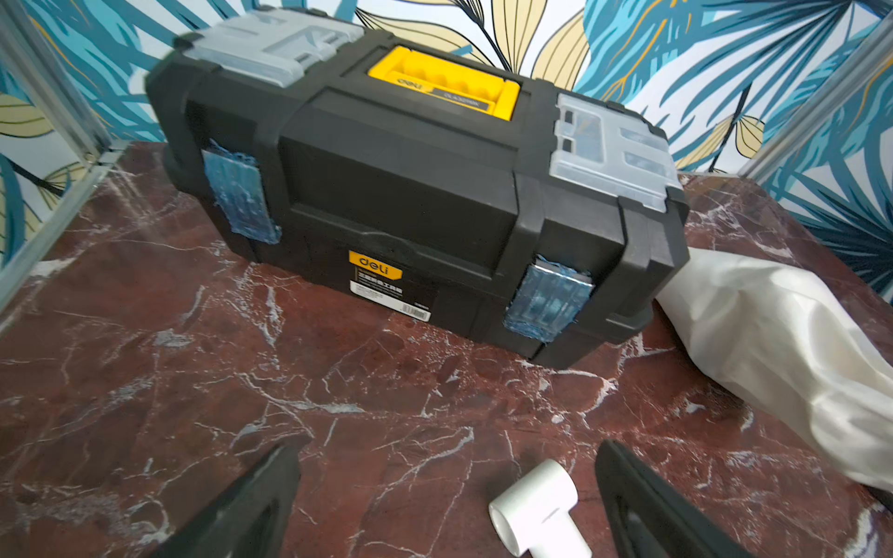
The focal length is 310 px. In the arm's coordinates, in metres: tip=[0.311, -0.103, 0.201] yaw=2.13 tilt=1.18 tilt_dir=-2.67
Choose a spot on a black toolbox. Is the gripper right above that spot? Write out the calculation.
Black toolbox: pixel (409, 183)
Going straight down, the gripper lands at: (397, 517)
Offset right in the picture: about -0.020 m (as if seen from straight overhead; perspective puts the point's pixel right of the landing spot)
Offset up in the picture: about 0.155 m
Picture right, in the arm's axes = (cos(yaw), sin(yaw)) = (cos(2.13), sin(2.13)) = (-0.531, 0.848)
Picture up, in the arm's axes = (-sin(yaw), cos(yaw)) = (-0.848, -0.531)
Move = offset right * picture right + offset up * picture up = -0.020 * (-0.531, 0.848) + 0.155 * (-0.848, -0.531) = (-0.121, -0.099) m
Goal = tip + move = (0.311, -0.103) + (-0.121, -0.099) = (0.190, -0.202) m
Length of the move = sqrt((-0.121)^2 + (-0.099)^2) = 0.156 m
Lined up (within 0.02 m)? 0.156 >= 0.02, so no
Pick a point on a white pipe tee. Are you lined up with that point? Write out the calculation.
White pipe tee: pixel (536, 511)
Going straight down, the gripper lands at: (397, 517)
Offset right in the picture: about 0.095 m
Offset up in the picture: about 0.002 m
Picture right, in the arm's axes = (cos(yaw), sin(yaw)) = (cos(2.13), sin(2.13)) = (-0.531, 0.848)
Picture up, in the arm's axes = (-sin(yaw), cos(yaw)) = (-0.848, -0.531)
Move = offset right * picture right + offset up * picture up = 0.095 * (-0.531, 0.848) + 0.002 * (-0.848, -0.531) = (-0.052, 0.079) m
Goal = tip + move = (0.311, -0.103) + (-0.052, 0.079) = (0.259, -0.024) m
Length of the move = sqrt((-0.052)^2 + 0.079^2) = 0.095 m
Lined up (within 0.02 m)? 0.095 >= 0.02, so no
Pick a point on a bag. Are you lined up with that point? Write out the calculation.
Bag: pixel (773, 347)
Going straight down, the gripper lands at: (397, 517)
Offset right in the picture: about 0.298 m
Offset up in the picture: about 0.103 m
Picture right, in the arm's axes = (cos(yaw), sin(yaw)) = (cos(2.13), sin(2.13)) = (-0.531, 0.848)
Picture up, in the arm's axes = (-sin(yaw), cos(yaw)) = (-0.848, -0.531)
Move = offset right * picture right + offset up * picture up = 0.298 * (-0.531, 0.848) + 0.103 * (-0.848, -0.531) = (-0.246, 0.198) m
Goal = tip + move = (0.311, -0.103) + (-0.246, 0.198) = (0.065, 0.095) m
Length of the move = sqrt((-0.246)^2 + 0.198^2) = 0.316 m
Lined up (within 0.02 m)? 0.316 >= 0.02, so no
